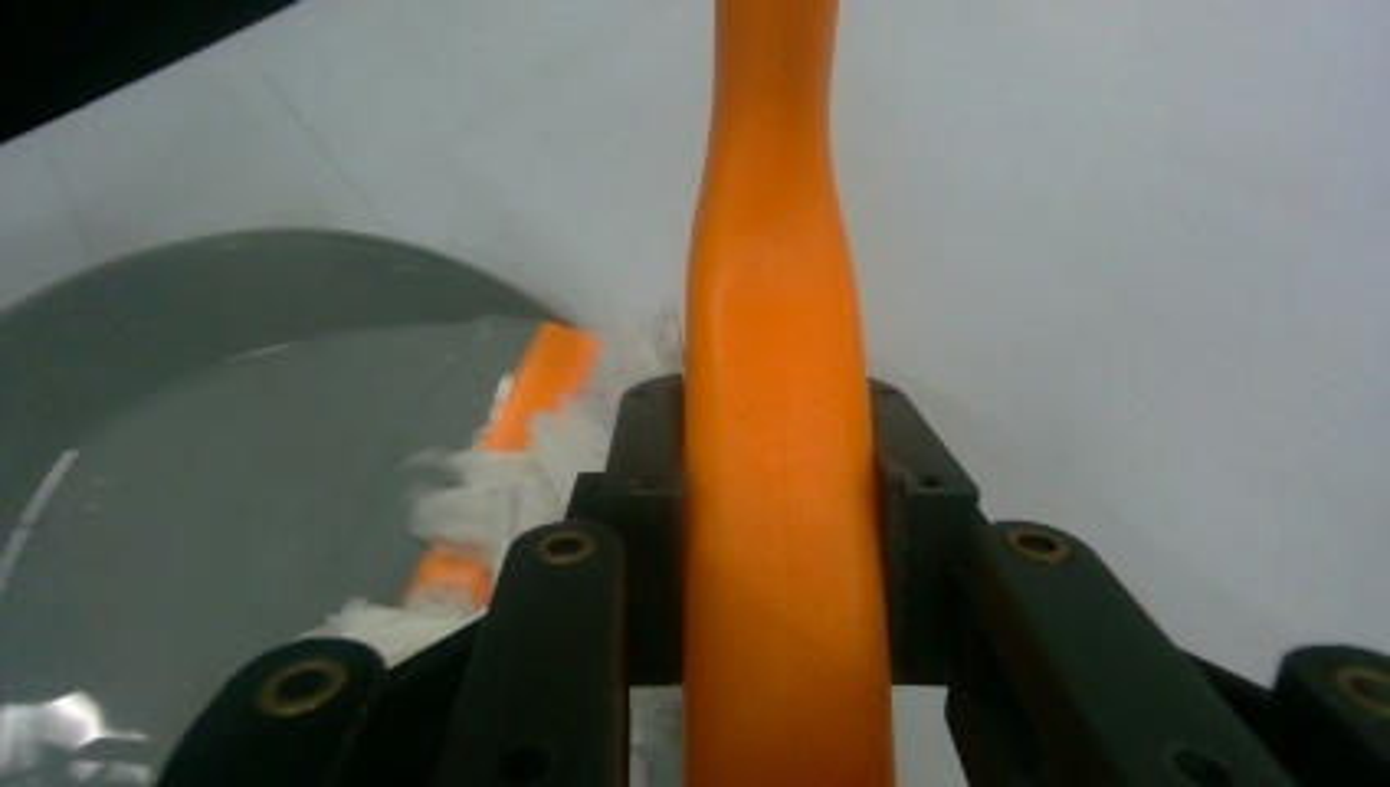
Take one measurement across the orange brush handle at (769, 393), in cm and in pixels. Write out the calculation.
Physical span ≈ 2.2 cm
Edge pixels: (690, 393), (867, 393)
Span in pixels = 867 - 690 = 177 px
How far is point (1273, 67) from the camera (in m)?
0.224
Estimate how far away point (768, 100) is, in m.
0.096
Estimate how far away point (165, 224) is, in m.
0.267
